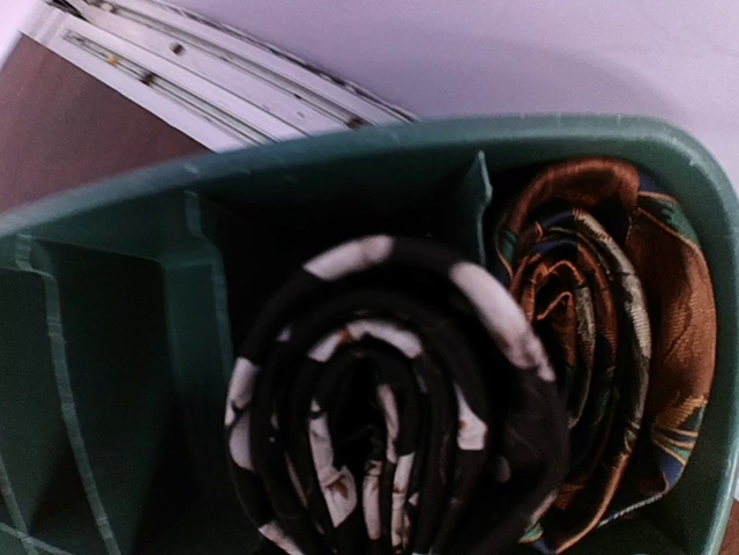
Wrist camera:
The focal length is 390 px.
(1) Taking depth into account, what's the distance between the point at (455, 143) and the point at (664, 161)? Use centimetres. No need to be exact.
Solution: 5 centimetres
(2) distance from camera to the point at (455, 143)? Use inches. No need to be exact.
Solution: 3 inches
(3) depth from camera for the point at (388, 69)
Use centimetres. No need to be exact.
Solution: 17 centimetres
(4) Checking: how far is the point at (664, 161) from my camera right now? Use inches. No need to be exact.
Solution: 3 inches
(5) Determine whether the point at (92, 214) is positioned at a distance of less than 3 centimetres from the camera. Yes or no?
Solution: no
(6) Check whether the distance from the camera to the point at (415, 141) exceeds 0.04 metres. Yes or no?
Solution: yes
